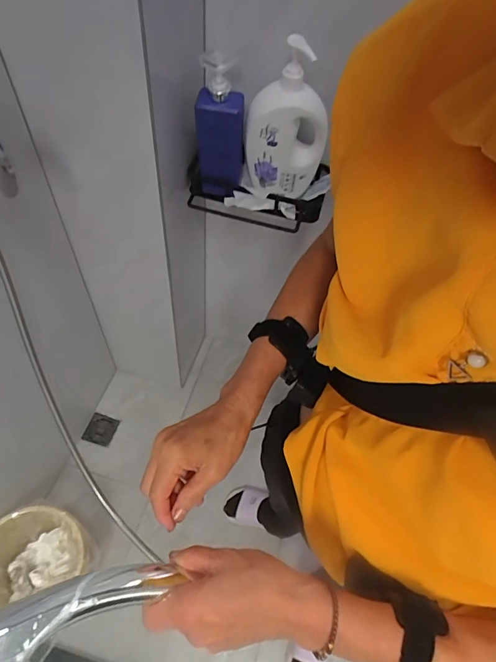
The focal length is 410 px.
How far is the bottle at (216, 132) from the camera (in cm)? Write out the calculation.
Edges: (220, 52), (220, 197)
Physical size ~ 27.0 cm
Apparent size = 197 - 52 = 145 px
Depth = focal length * physical size / apparent size = 410 * 27.0 / 145 = 76.3 cm
